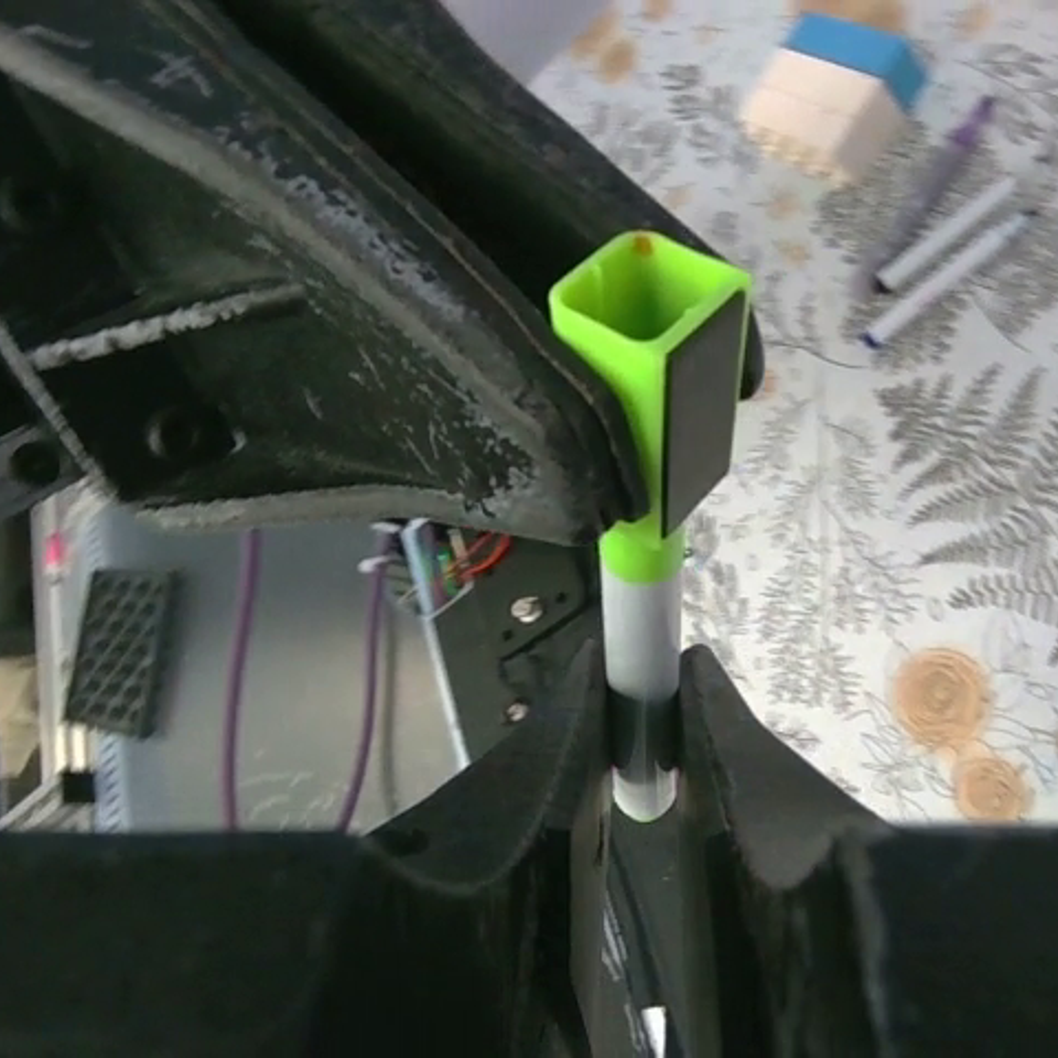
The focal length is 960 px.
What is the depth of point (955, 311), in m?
0.413
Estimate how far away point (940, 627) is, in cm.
38.7
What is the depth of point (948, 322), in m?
0.413
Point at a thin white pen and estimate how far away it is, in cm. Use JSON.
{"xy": [995, 241], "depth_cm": 40.3}
